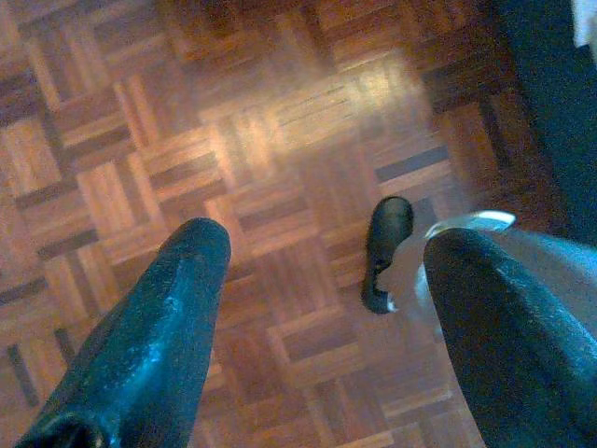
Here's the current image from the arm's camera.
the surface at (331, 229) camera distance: 0.65 m.
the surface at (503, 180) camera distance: 0.63 m.
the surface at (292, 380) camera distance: 0.68 m.
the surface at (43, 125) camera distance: 0.66 m.
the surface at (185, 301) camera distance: 0.07 m.
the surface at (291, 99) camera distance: 0.64 m.
